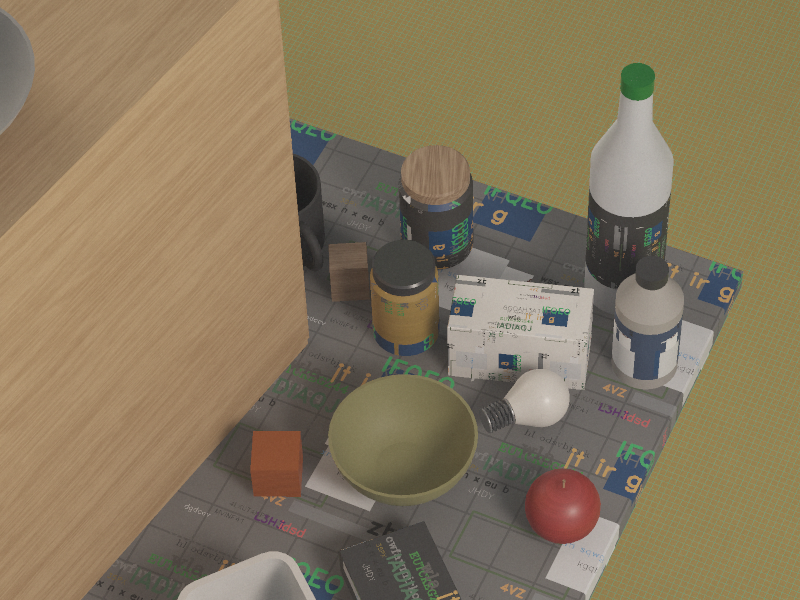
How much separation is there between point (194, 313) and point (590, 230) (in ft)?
1.35

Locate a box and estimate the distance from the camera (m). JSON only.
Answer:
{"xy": [519, 330], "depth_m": 2.361}

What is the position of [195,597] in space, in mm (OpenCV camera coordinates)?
(-178, 259, 2221)

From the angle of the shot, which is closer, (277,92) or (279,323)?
(277,92)

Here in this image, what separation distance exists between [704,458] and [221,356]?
1055 mm

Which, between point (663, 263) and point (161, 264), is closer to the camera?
point (161, 264)

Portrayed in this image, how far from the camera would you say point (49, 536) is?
217.6 centimetres

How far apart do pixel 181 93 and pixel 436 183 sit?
1.502 feet

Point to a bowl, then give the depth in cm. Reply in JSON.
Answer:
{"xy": [403, 439], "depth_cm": 237.8}

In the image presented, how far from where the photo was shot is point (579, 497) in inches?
89.28

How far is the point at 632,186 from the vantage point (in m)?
2.31

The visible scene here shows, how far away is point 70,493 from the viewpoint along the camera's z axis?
2173mm

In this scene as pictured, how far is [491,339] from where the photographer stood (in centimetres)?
237.0

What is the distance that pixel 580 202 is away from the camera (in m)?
3.46

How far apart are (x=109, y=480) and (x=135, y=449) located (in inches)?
1.46

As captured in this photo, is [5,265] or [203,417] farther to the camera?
[203,417]

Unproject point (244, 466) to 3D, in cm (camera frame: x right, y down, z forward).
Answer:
(-14.5, 15.5, 236.9)

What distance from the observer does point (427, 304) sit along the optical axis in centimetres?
238.4

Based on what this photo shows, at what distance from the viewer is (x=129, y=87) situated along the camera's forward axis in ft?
6.48
